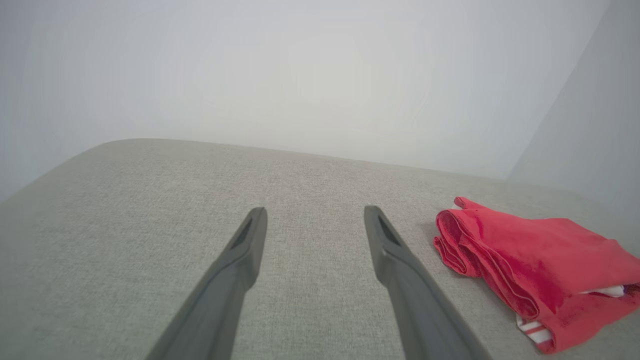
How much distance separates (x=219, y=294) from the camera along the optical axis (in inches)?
2.49

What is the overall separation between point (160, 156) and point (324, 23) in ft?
1.344

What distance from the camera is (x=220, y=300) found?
62 millimetres

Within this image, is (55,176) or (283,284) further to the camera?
(55,176)

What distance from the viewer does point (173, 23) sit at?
50.3 centimetres

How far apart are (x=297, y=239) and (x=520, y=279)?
0.212 meters

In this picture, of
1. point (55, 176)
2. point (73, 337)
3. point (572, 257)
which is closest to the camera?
point (73, 337)

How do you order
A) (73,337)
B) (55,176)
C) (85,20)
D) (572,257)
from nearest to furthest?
1. (73,337)
2. (572,257)
3. (55,176)
4. (85,20)

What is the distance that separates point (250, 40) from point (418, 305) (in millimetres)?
586

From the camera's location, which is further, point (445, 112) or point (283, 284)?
point (445, 112)

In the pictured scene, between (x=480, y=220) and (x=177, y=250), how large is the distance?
12.20 inches

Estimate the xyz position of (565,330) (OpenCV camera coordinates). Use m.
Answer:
(0.206, 0.136, 0.188)

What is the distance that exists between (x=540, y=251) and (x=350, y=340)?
7.87 inches

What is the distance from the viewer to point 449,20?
51.7 cm

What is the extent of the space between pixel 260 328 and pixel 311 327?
0.038 metres

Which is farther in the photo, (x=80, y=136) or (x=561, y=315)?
(x=80, y=136)

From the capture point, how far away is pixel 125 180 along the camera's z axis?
31.6 cm

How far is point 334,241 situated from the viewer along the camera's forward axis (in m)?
0.256

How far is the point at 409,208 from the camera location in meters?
0.327

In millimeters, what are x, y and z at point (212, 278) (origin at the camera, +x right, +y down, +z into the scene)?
(-30, 30, 67)

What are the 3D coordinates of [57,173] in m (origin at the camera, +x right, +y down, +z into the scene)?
(-0.362, 0.007, 0.322)

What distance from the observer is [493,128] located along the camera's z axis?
2.135 ft

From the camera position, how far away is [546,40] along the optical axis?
54.7 centimetres
